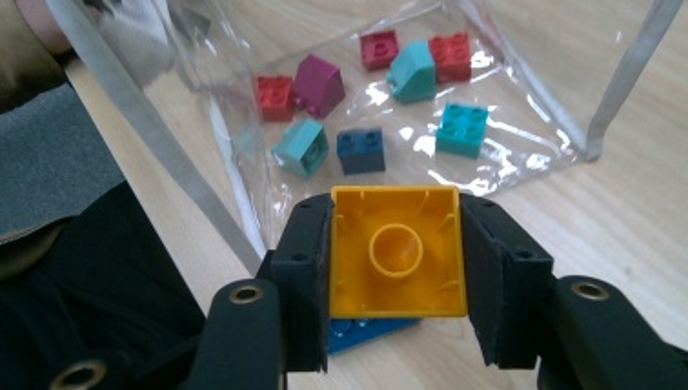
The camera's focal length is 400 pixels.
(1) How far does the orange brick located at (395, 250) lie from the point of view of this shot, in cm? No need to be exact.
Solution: 10 cm
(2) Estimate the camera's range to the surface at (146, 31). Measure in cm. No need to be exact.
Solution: 15 cm
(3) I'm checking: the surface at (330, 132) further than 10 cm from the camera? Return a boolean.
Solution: true
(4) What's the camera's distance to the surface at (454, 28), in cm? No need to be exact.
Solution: 35 cm
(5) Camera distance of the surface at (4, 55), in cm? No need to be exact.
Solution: 37 cm
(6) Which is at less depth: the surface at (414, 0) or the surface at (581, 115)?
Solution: the surface at (581, 115)
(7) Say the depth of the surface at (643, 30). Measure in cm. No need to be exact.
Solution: 18 cm
